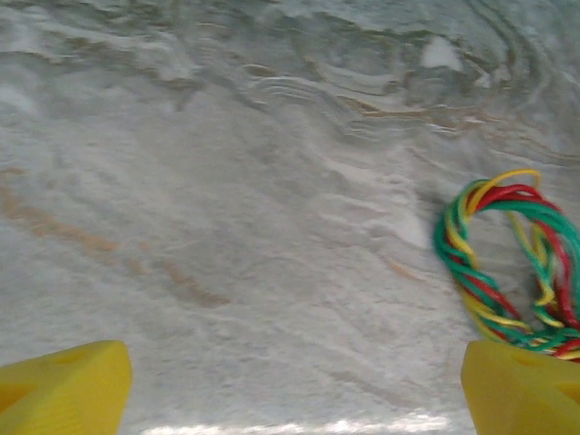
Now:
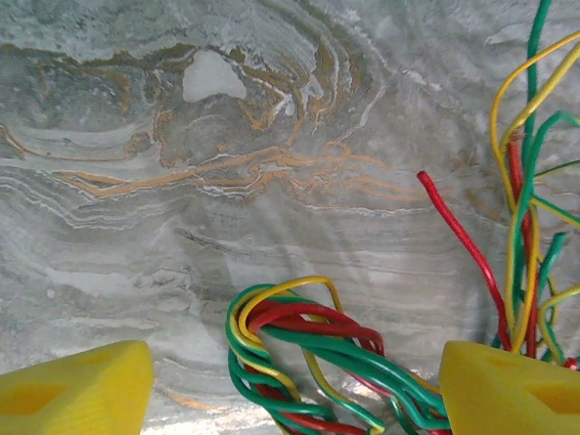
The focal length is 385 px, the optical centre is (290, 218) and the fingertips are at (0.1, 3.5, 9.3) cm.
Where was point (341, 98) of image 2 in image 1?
[520, 82]
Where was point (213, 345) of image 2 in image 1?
[421, 233]
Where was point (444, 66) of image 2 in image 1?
out of view
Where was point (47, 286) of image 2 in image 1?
[323, 169]
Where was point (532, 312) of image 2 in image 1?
out of view
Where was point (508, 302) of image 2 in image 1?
out of view
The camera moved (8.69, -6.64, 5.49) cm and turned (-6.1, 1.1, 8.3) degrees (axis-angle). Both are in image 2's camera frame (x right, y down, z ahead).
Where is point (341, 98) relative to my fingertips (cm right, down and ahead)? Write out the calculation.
Same point in image 1: (520, 82)
Lens distortion: small
Without the rotation = (520, 82) rotated by (6.1, -1.1, -8.3) degrees = (495, 3)
Shift in x = 495 - 341 = 154 px
Pixels from centre = 495 - 290 = 205 px
Depth = (focal length · move right - pixels from centre · move ahead) / shift = (385 · 8.69 - 205 · 5.49) / 154 = (3345.65 - 1125.45) / 154 = 2220.2 / 154 = 14.4 cm
Right of the camera = (x - centre x) · depth / focal length = (341 - 290) · 14.4 / 385 = 1.9 cm
Down from the camera = (y - centre y) · depth / focal length = (98 - 218) · 14.4 / 385 = -4.5 cm
Offset = (right, down, depth) - fingertips = (1.9, -4.5, 14.4) - (0.1, 3.5, 9.3) = (1.8, -8.0, 5.1) cm
Would the fingertips close on that exact spot? no
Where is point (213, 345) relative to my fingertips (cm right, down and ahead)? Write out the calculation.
Same point in image 1: (421, 233)
Lens distortion: small
Without the rotation = (421, 233) rotated by (6.1, -1.1, -8.3) degrees = (411, 174)
Shift in x = 411 - 213 = 198 px
Pixels from centre = 411 - 290 = 121 px
Depth = (focal length · move right - pixels from centre · move ahead) / shift = (385 · 8.69 - 121 · 5.49) / 198 = (3345.65 - 664.29) / 198 = 2681.36 / 198 = 13.5 cm
Right of the camera = (x - centre x) · depth / focal length = (213 - 290) · 13.5 / 385 = -2.7 cm
Down from the camera = (y - centre y) · depth / focal length = (345 - 218) · 13.5 / 385 = 4.5 cm
Offset = (right, down, depth) - fingertips = (-2.7, 4.5, 13.5) - (0.1, 3.5, 9.3) = (-2.8, 1.0, 4.2) cm
Would the fingertips close on that exact spot? no
